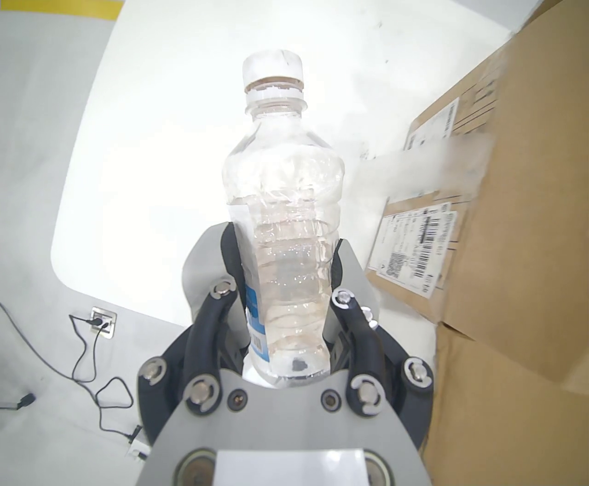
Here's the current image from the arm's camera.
Operator: Please verify whether the lens is less than 20 centimetres from the bottle @ <285, 193>.
[A] No [B] Yes
Robot: B
Operator: Ranking the point at <353, 286> and the point at <485, 55> by distance from the camera, which comes out farther?
[A] the point at <353, 286> [B] the point at <485, 55>
Robot: B
Operator: Say the depth of the point at <138, 278>.
[A] 18.7 centimetres [B] 11.1 centimetres [C] 31.4 centimetres [D] 52.8 centimetres
Robot: C
Operator: camera distance: the point at <444, 89> less than the point at <263, 347>?
[A] No [B] Yes
Robot: A
Operator: What's the depth of the point at <448, 80> in this frame?
[A] 16.1 centimetres [B] 100.5 centimetres [C] 54.5 centimetres [D] 29.6 centimetres
Robot: D
Operator: How far is the point at <435, 54> from where the picture was taken?
[A] 29.3 centimetres [B] 57.2 centimetres
Robot: A
Operator: Now find how far the point at <485, 55> is from the bottle @ <285, 193>.
[A] 69.0 centimetres [B] 44.1 centimetres [C] 108.0 centimetres
Robot: B
Operator: how far is the point at <444, 89> from the point at <138, 278> in real life
[A] 25.5 centimetres [B] 51.9 centimetres
Robot: B
